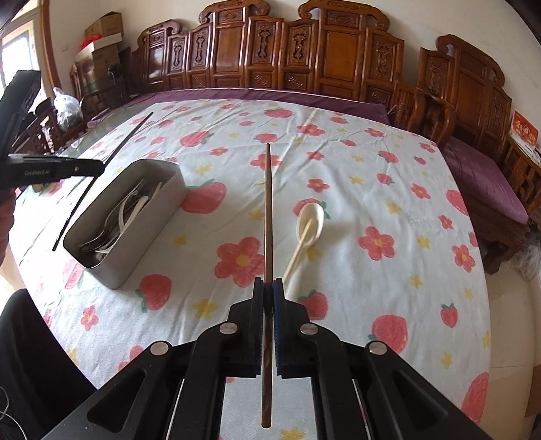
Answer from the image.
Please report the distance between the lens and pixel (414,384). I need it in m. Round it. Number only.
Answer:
0.04
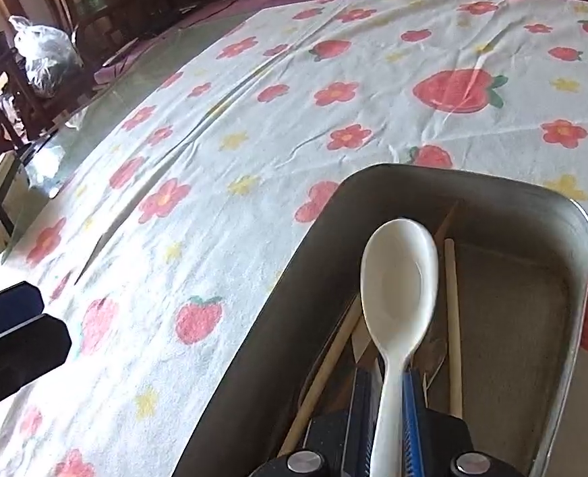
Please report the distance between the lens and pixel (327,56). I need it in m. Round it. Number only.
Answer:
0.45
